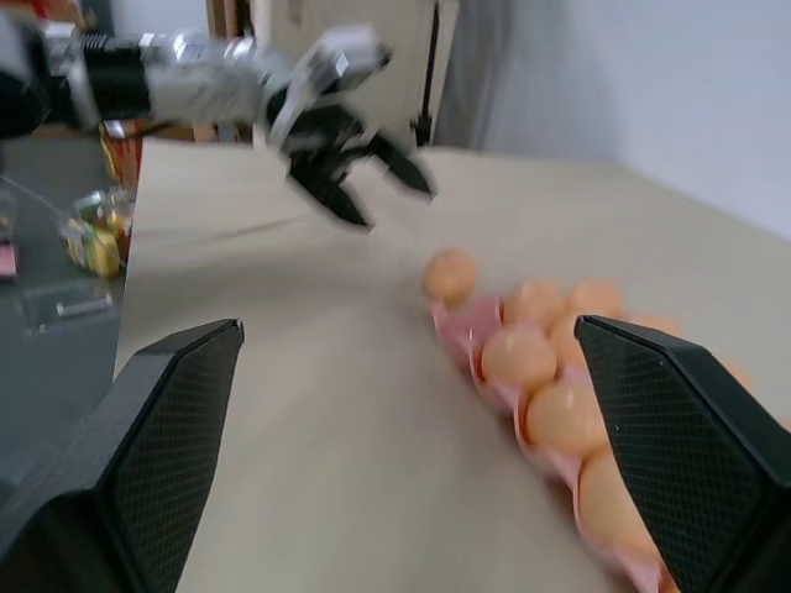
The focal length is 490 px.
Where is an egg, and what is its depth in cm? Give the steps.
Location: (517, 357)
Edges: (483, 346), (556, 367)
Span in pixels = sqrt((556 - 483)^2 + (367 - 346)^2) = 76 px
Physical span: about 4.0 cm
Depth = focal length * physical span / span in pixels = 490 * 4.0 / 76 = 25.8 cm
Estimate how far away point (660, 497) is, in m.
0.07
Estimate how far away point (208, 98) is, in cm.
35.0
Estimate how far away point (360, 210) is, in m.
0.36
